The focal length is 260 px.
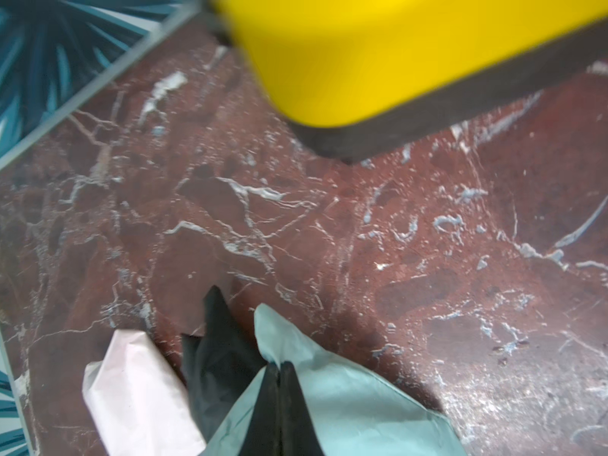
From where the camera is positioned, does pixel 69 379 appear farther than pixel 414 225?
Yes

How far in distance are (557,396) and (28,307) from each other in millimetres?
445

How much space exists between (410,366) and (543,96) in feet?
0.571

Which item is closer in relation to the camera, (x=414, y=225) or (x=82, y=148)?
(x=414, y=225)

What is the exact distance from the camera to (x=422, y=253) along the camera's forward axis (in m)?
0.177

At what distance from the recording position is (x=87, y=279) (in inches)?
8.91

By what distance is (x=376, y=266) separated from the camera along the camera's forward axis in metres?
0.182

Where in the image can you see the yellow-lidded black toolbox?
[369,59]

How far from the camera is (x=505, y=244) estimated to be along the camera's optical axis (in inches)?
6.67

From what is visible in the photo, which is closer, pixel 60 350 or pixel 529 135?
pixel 529 135

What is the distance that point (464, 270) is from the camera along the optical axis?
173mm

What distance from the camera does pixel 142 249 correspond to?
0.215 metres

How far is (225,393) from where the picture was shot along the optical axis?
0.508ft

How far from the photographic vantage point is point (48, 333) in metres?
0.235

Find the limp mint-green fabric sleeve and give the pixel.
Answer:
[349,407]

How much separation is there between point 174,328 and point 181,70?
207 millimetres

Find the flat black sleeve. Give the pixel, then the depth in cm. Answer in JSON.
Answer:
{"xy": [219, 356], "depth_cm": 16.1}

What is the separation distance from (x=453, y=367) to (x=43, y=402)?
1.251 feet

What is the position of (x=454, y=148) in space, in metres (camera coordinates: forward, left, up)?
(0.173, -0.095, 0.048)

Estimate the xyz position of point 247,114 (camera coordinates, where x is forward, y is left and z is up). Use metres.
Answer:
(0.197, 0.045, 0.084)
